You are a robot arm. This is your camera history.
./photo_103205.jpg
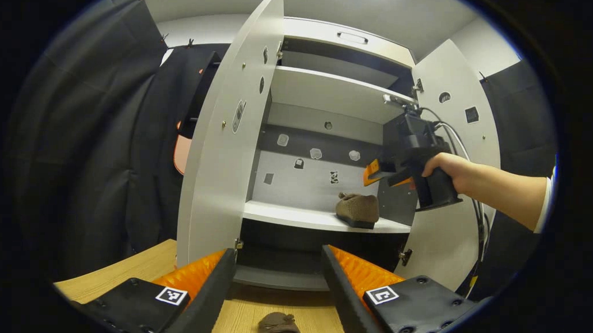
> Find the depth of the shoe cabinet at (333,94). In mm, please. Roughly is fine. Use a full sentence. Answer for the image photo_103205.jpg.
The distance between the lens and the shoe cabinet at (333,94) is 675mm.
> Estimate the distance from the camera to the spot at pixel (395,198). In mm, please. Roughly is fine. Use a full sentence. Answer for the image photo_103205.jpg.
The camera sees the spot at pixel (395,198) at a depth of 655mm.
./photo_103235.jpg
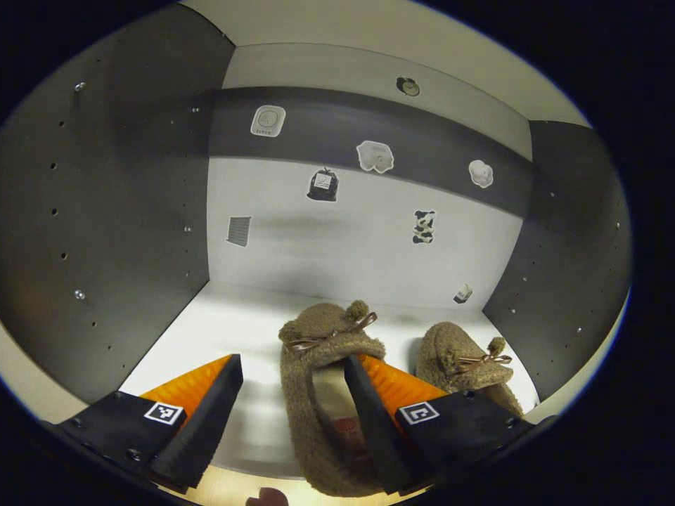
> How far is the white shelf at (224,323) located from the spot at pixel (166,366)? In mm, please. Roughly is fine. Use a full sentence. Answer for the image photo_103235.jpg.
The estimated distance from the spot at pixel (166,366) to the white shelf at (224,323) is 91mm.
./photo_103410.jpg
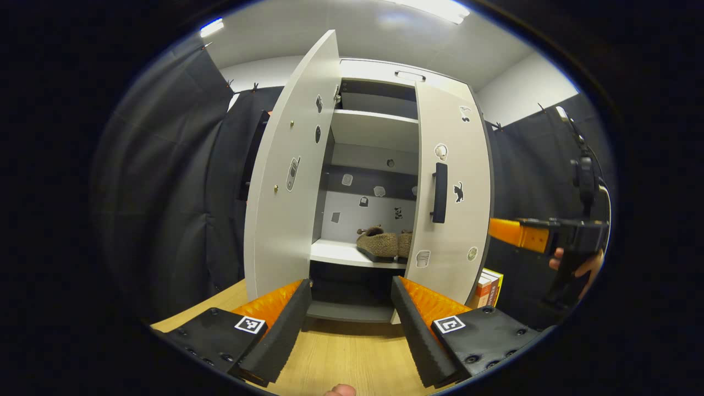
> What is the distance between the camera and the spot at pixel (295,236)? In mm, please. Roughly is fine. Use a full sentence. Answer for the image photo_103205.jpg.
Along the camera's viewing axis, the spot at pixel (295,236) is 793mm out.
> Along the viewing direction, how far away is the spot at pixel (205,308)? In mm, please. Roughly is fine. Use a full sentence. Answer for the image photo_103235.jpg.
The spot at pixel (205,308) lies at roughly 230mm from the camera.
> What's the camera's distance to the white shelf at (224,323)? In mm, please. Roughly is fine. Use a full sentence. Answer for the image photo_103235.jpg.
The distance between the lens and the white shelf at (224,323) is 217mm.
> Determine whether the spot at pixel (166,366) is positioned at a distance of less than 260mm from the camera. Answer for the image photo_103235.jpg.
yes
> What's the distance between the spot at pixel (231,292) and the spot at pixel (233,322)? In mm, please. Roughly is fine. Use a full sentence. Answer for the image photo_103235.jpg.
The spot at pixel (233,322) lies at a distance from the spot at pixel (231,292) of about 70mm.
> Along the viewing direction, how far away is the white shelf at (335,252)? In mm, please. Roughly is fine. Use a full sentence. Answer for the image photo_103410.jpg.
The white shelf at (335,252) appears at a camera distance of 556mm.
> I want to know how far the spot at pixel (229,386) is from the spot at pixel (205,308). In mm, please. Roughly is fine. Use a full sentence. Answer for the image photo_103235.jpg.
Measured in 3D, the distance from the spot at pixel (229,386) to the spot at pixel (205,308) is 161mm.
